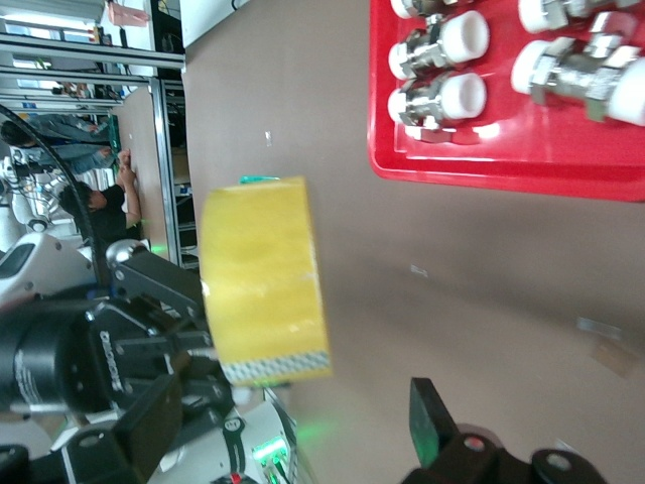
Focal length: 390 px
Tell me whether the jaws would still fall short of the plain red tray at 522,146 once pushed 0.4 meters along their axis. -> no
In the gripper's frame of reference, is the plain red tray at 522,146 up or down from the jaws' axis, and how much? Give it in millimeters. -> up by 127 millimeters
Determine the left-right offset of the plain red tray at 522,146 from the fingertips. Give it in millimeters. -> right by 199 millimeters
